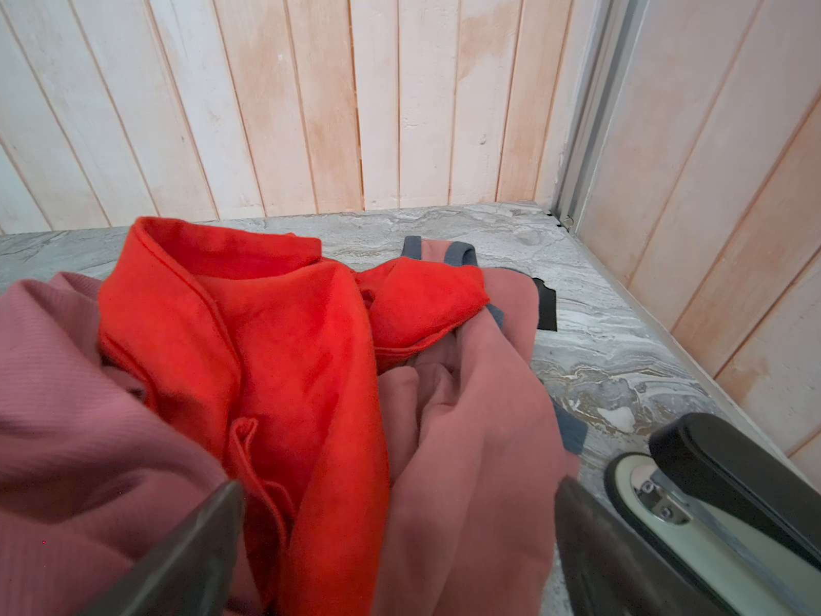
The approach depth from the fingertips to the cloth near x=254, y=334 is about 72 mm.
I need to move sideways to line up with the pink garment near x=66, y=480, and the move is 90 mm left.
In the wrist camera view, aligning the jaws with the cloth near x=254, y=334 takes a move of 62 mm left and 5 mm up.
